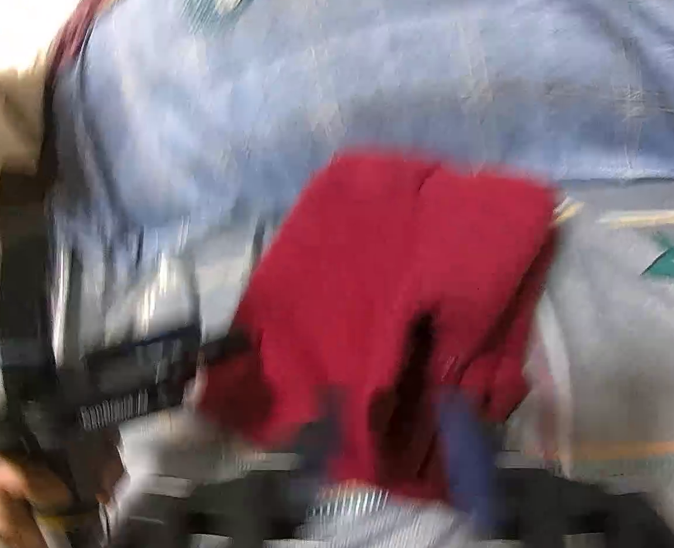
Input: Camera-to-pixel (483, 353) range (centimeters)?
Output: 17.5 cm
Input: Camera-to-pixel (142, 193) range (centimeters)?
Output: 48.9 cm
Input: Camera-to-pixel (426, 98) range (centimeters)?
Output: 30.4 cm
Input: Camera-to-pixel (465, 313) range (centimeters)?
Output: 17.6 cm
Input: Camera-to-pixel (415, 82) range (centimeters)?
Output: 30.1 cm
